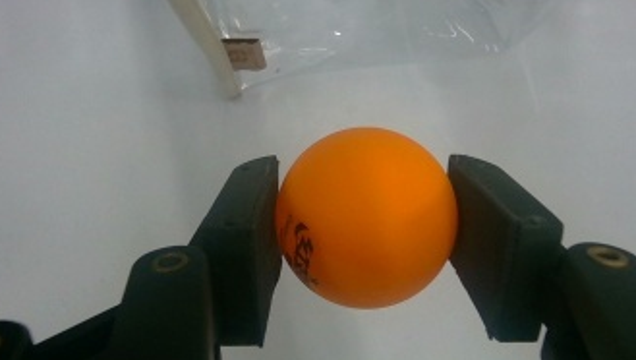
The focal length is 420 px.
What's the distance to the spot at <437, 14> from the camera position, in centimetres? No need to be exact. About 26 cm
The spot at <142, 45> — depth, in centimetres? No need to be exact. About 26 cm
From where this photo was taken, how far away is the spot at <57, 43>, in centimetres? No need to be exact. About 27 cm
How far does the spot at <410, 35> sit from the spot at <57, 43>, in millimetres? About 216 mm
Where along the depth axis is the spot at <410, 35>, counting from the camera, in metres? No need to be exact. About 0.25 m
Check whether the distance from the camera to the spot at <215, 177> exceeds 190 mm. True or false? True
